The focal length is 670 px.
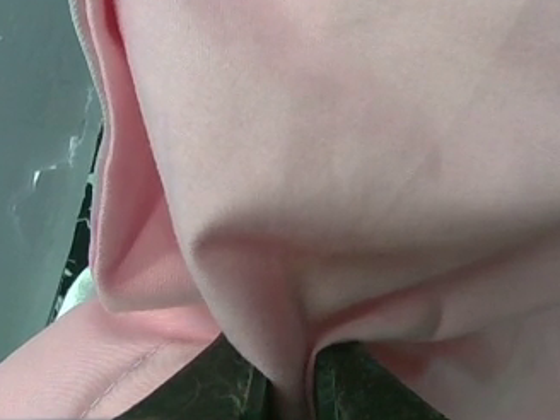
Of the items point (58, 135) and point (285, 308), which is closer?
point (285, 308)

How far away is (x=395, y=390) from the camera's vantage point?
0.088 meters

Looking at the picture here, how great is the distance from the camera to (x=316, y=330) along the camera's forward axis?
0.111 metres

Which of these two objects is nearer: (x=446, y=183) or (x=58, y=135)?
(x=446, y=183)

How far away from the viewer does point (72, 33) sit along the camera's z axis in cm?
51.8

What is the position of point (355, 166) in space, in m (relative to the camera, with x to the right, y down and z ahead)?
(0.013, -0.007, 0.111)

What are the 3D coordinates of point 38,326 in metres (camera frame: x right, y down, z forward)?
(-0.213, 0.104, 0.596)

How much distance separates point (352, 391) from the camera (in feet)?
0.287

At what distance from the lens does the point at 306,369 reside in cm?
10.3

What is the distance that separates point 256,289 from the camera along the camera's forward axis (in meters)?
0.105

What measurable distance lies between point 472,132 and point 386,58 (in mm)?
20

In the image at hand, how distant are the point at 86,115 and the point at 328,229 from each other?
1.582 feet

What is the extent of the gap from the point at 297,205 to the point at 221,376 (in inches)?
1.18

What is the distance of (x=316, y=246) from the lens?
0.356ft

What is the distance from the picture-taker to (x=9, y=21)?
1.570ft

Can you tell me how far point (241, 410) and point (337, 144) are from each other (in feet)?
0.162

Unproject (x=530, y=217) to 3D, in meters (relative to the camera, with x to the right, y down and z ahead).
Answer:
(0.042, 0.001, 0.111)

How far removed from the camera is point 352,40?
11.9 cm
